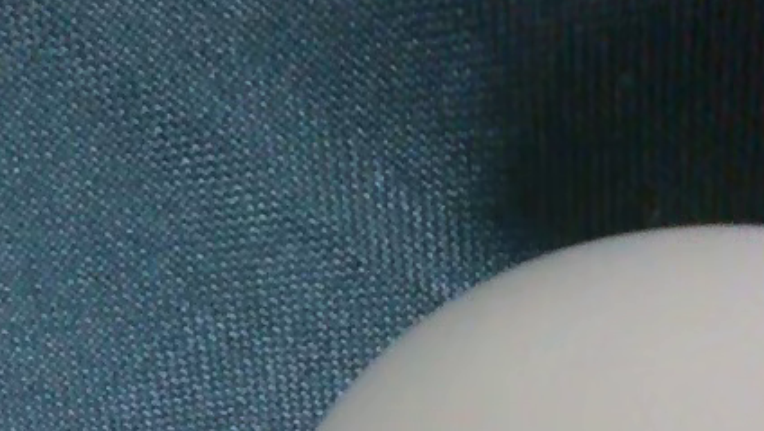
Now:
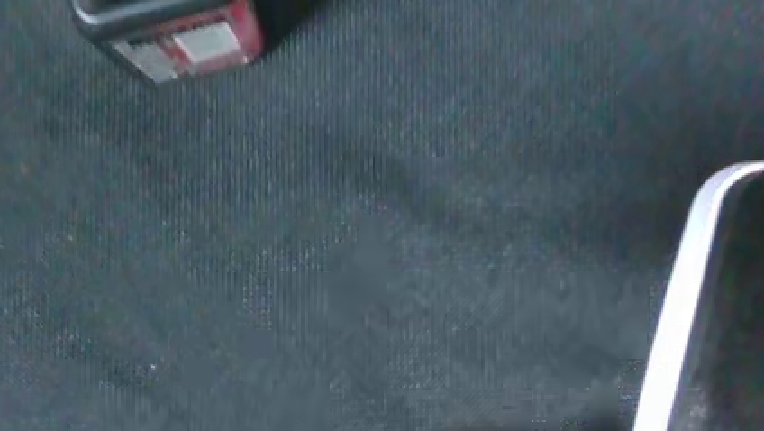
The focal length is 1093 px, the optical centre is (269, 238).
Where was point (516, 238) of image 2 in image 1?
out of view
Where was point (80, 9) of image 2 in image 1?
out of view
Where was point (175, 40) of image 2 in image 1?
out of view
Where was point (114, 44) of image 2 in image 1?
out of view
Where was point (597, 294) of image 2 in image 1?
out of view
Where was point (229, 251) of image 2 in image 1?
out of view
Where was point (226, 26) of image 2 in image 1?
out of view
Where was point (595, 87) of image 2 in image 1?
out of view
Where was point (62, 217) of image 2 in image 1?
out of view
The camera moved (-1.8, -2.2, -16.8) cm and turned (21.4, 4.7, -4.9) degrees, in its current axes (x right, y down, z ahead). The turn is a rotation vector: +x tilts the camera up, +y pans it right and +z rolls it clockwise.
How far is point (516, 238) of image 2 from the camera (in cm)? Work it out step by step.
Match in image 1: out of view, so can't triangulate
Depth ≈ 33.2 cm
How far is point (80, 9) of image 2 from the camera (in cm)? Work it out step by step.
Match in image 1: out of view, so can't triangulate
Depth ≈ 26.7 cm
